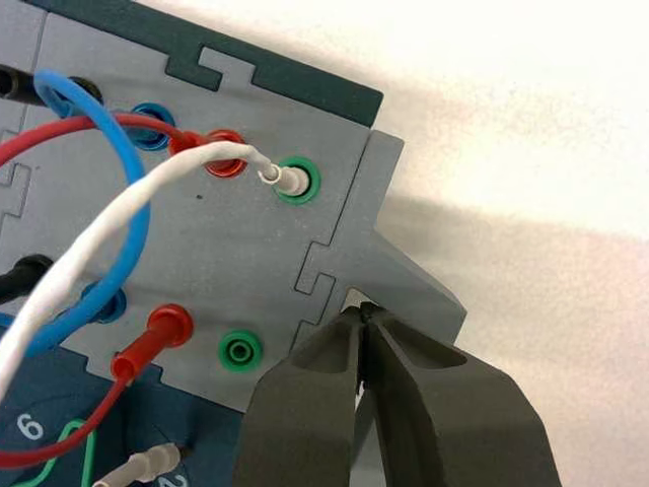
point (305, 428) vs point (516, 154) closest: point (305, 428)
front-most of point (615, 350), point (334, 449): point (334, 449)
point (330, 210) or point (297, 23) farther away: point (297, 23)
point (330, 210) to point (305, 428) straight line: 7.8 centimeters
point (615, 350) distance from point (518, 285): 6.0 centimeters
